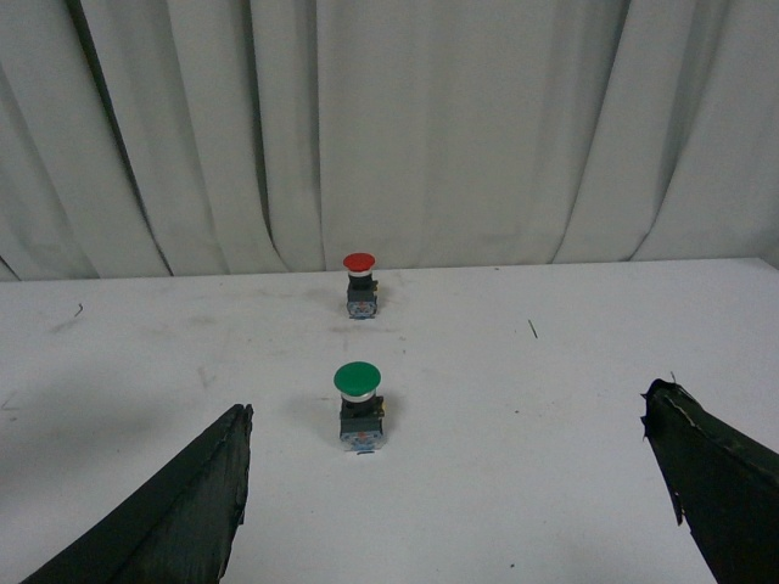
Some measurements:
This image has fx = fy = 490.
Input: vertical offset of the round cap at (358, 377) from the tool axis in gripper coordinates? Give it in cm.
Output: down by 18.4
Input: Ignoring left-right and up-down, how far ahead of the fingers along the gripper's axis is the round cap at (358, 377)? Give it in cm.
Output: 23.3
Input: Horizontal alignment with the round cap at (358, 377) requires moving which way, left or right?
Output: left
